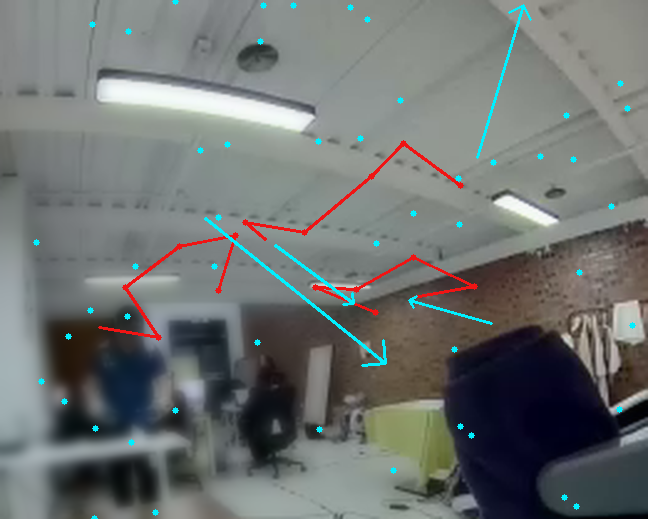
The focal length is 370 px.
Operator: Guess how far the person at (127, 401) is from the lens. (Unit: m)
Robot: Around 2.04 m
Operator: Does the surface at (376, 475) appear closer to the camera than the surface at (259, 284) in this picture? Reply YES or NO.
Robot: YES
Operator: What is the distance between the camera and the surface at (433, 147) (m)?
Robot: Around 3.48 m
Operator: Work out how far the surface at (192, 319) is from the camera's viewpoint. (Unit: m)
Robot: Around 5.41 m
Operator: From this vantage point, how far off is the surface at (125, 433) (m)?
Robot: Around 2.03 m
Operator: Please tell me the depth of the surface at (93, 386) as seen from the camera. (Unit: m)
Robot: Around 2.02 m
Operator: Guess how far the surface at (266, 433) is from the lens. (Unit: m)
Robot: Around 3.55 m
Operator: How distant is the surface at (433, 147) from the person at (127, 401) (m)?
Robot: Around 3.22 m
